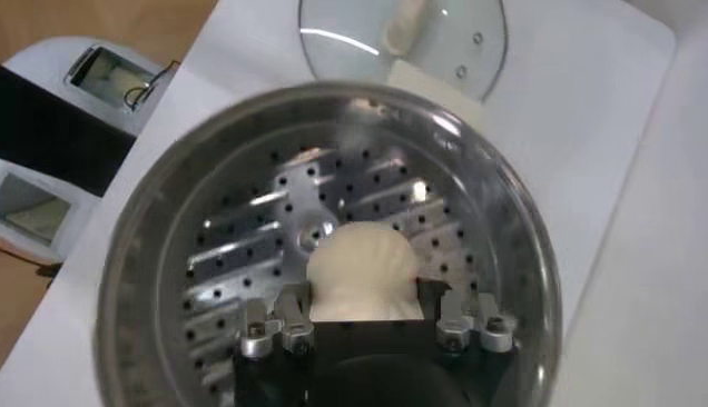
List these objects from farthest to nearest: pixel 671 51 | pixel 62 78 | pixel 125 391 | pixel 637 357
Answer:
pixel 62 78
pixel 671 51
pixel 637 357
pixel 125 391

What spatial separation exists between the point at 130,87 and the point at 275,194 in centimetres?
97.2

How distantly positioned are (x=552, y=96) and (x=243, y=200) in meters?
0.452

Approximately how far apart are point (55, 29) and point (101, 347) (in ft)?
4.608

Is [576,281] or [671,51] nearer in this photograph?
[576,281]

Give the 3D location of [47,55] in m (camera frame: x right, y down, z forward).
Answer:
(-0.794, -0.384, 0.953)

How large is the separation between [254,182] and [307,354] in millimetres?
192

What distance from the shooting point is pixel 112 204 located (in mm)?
431

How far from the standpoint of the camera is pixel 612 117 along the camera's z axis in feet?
1.714

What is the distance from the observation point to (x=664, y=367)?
48.4 cm

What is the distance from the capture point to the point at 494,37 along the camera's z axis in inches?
20.27

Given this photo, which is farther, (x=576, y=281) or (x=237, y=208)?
(x=576, y=281)

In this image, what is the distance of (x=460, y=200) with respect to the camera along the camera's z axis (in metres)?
0.321

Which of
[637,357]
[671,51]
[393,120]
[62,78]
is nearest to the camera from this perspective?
[393,120]

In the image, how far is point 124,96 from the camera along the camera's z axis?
3.384ft

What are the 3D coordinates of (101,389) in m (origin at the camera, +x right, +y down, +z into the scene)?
(-0.147, 0.108, 0.210)

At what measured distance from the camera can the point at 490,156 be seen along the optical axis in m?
0.258

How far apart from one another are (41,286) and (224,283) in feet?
3.925

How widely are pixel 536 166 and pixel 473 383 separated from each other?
0.438m

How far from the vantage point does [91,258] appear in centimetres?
42.1

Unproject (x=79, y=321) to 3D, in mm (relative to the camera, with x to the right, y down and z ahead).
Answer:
(-312, 135, 412)

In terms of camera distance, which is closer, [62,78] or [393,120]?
[393,120]

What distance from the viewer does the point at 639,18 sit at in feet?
1.803
